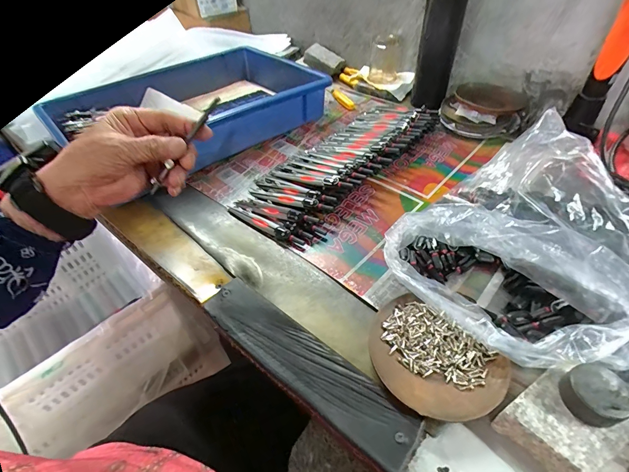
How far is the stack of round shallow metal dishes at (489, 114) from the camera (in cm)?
57.1
